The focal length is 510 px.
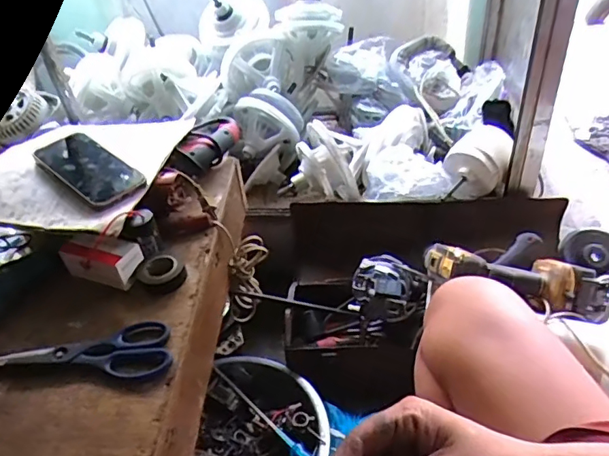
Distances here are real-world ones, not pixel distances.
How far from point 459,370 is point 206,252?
343 millimetres

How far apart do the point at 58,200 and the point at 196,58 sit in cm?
57.6

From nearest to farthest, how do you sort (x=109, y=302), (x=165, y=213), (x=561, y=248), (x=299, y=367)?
(x=109, y=302), (x=165, y=213), (x=299, y=367), (x=561, y=248)

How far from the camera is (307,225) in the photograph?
3.099 feet

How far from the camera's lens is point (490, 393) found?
495 mm

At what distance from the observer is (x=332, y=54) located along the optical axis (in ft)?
3.31

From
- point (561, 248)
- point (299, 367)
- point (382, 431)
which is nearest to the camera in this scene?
point (382, 431)

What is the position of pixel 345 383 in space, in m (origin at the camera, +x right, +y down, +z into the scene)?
(0.063, 0.241, 0.788)

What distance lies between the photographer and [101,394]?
0.51 metres

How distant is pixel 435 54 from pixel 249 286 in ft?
2.11

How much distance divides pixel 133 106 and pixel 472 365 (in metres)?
0.82

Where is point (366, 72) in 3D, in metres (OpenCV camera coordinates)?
(0.122, -0.306, 1.012)

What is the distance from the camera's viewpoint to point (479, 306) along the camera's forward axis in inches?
21.27

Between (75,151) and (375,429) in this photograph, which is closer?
(375,429)

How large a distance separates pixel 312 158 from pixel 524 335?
0.48 meters

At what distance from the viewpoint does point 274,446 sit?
695 mm

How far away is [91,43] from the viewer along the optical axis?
42.14 inches

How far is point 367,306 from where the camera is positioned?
2.522ft

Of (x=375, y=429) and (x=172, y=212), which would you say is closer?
(x=375, y=429)

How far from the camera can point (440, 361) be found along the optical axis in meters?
0.54

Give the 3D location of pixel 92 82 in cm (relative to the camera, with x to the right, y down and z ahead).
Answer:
(-41.1, -28.3, 99.8)

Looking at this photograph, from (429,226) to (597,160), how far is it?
2.487 ft

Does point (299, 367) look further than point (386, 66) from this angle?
No
